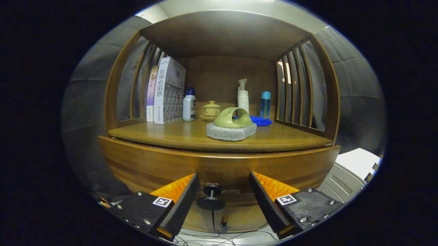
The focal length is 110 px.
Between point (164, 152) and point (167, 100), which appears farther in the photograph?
point (167, 100)

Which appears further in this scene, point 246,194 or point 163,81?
point 163,81

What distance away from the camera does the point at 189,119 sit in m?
0.367

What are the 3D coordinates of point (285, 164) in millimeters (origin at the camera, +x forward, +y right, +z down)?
(145, 97, 67)

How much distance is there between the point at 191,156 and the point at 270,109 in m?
0.469

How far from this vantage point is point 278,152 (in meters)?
0.163

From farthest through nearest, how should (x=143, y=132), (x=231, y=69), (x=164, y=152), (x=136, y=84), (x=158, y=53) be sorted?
(x=231, y=69) > (x=158, y=53) > (x=136, y=84) > (x=143, y=132) > (x=164, y=152)

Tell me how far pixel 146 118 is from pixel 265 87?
527mm

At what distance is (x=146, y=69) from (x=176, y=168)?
1.242 ft

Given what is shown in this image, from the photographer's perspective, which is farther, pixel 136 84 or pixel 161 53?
pixel 161 53

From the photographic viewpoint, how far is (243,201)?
0.152 metres

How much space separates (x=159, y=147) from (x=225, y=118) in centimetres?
12.7

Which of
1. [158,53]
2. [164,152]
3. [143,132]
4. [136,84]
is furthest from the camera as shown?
[158,53]

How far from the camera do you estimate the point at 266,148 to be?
16.5cm

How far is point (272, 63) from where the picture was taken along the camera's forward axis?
17.30 inches

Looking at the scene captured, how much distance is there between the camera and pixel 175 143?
164 mm

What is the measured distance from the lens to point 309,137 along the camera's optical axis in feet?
0.679

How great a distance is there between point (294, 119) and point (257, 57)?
377 millimetres

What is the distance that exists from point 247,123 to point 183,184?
0.173 meters

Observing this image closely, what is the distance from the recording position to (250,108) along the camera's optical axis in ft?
1.631

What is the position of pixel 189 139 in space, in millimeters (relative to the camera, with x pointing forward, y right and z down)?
(180, -54, 23)

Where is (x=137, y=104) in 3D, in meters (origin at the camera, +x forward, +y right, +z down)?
(0.276, -0.272, -0.085)

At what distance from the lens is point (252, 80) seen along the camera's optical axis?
468 mm
